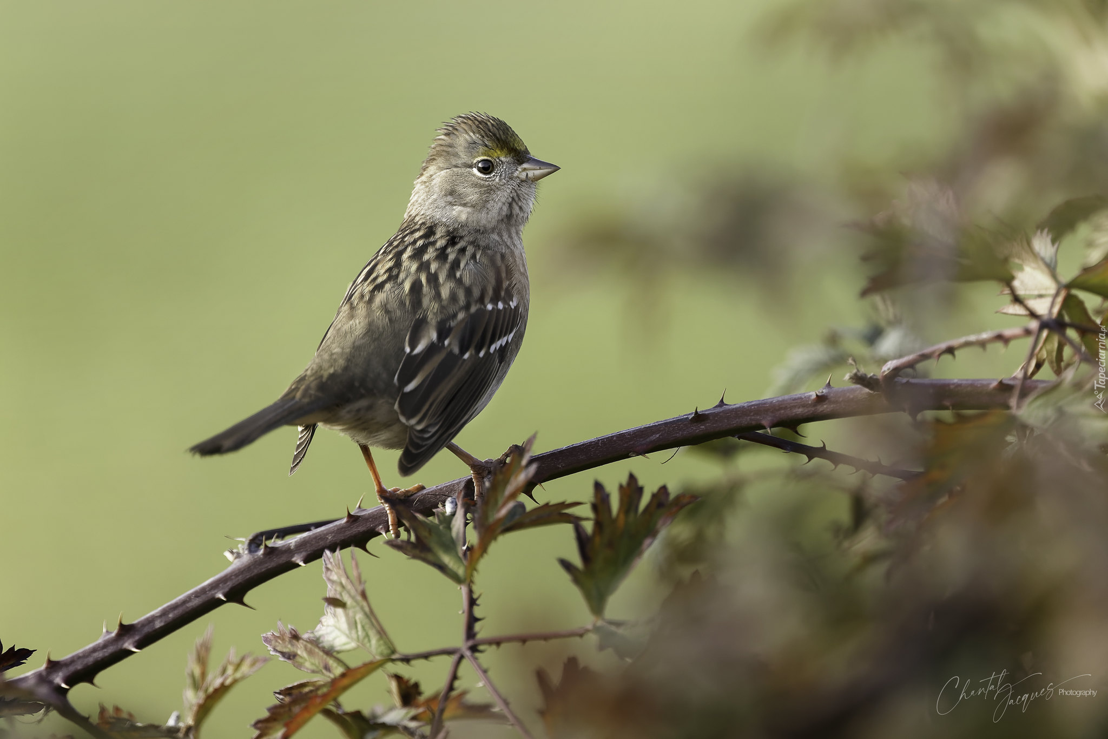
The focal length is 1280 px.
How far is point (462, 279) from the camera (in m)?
0.450
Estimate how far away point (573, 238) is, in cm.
35.2
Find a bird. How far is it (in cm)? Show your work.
Location: (422, 312)
Opposite edges: (292, 472), (522, 140)
Size in pixels = sqrt((522 - 292)^2 + (472 - 140)^2) = 404 px
True size ≈ 13.8 cm
Depth = focal length * true size / size in pixels = 1280 * 13.8 / 404 = 43.7 cm
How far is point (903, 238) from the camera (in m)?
0.256
